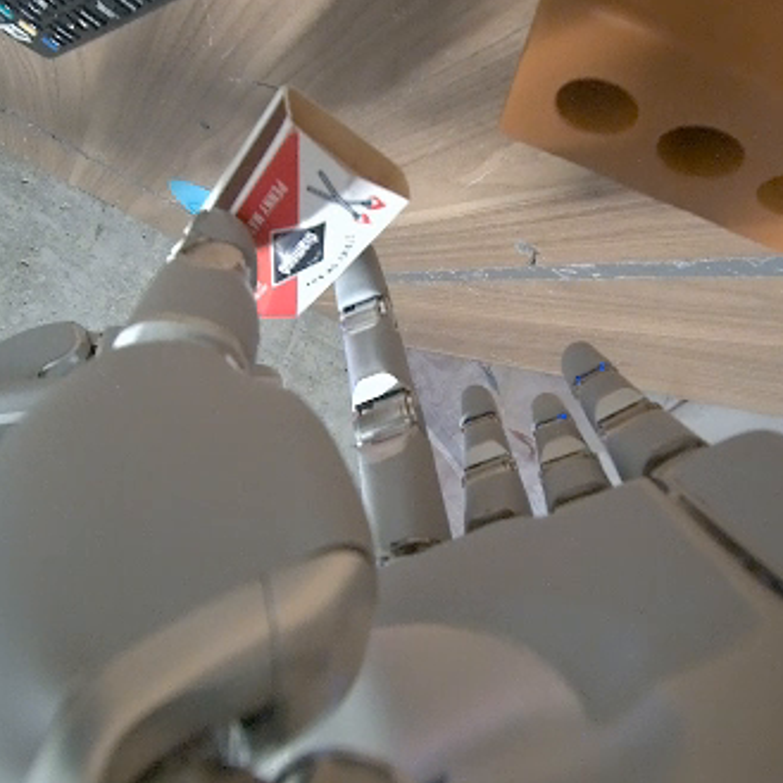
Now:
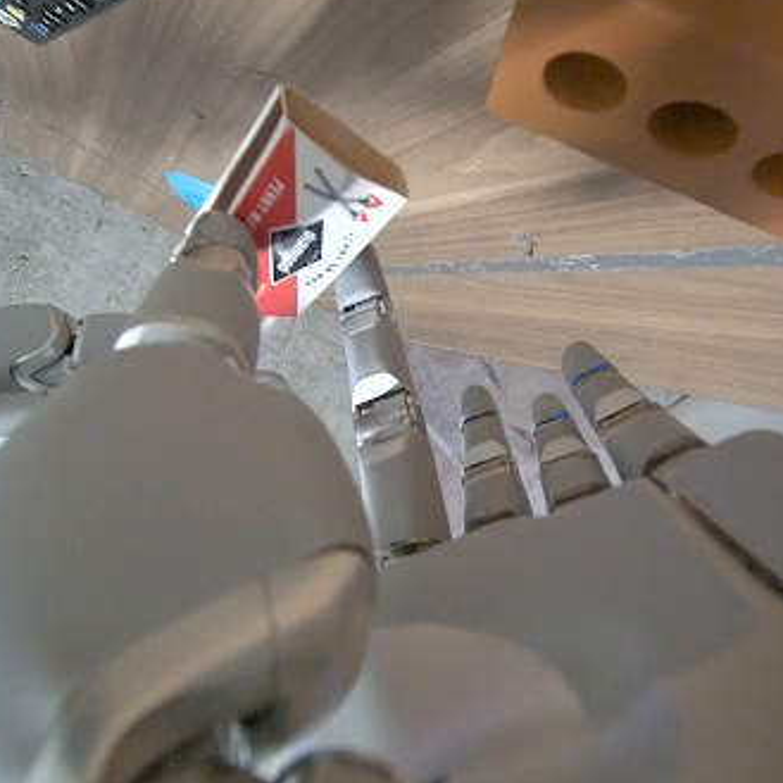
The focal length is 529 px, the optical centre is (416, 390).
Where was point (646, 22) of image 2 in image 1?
[654, 52]
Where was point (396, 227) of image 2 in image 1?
[398, 235]
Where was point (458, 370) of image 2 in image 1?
[457, 374]
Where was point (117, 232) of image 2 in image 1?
[118, 238]
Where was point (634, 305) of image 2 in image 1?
[634, 313]
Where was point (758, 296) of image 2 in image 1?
[757, 304]
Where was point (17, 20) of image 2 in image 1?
[28, 34]
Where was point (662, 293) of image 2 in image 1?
[663, 301]
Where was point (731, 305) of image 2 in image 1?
[731, 313]
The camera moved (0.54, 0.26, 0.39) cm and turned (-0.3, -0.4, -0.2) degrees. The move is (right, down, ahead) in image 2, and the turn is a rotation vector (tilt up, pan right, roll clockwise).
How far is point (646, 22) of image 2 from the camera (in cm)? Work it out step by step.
Match in image 1: (654, 52)
Lens distortion: small, but non-square pixels can throw off triangulation
Depth by eye ≈ 10.5 cm
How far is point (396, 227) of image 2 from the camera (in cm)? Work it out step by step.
Match in image 1: (398, 235)
Lens distortion: small, but non-square pixels can throw off triangulation
Depth by eye ≈ 39.4 cm
